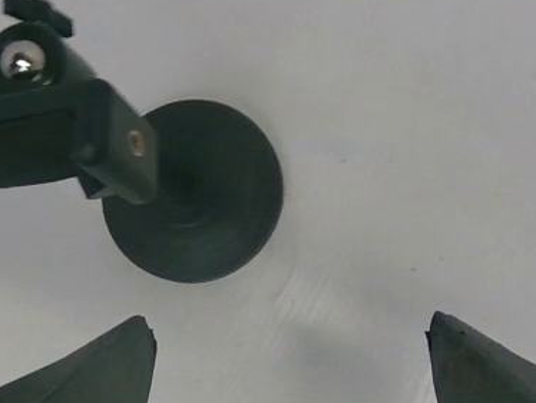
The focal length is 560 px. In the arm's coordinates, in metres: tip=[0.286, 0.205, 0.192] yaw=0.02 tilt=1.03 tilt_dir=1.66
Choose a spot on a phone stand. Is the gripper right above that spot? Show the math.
Phone stand: at (195, 191)
Where the gripper would land: (331, 337)
Offset right in the image ≈ -0.078 m
Offset up in the image ≈ 0.086 m
Image right, in the arm's axes = (cos(yaw), sin(yaw)) = (cos(0.02), sin(0.02)) = (1.000, 0.020)
Image up, in the arm's axes = (-sin(yaw), cos(yaw)) = (-0.020, 1.000)
Move = offset right × image right + offset up × image up = -0.078 × (1.000, 0.020) + 0.086 × (-0.020, 1.000) = (-0.080, 0.084) m
Target = tip + move = (0.286, 0.205) + (-0.080, 0.084) = (0.206, 0.289) m
Length of the move = √((-0.080)² + 0.084²) = 0.116 m
Lined up (within 0.02 m)? 0.116 ≥ 0.02, so no
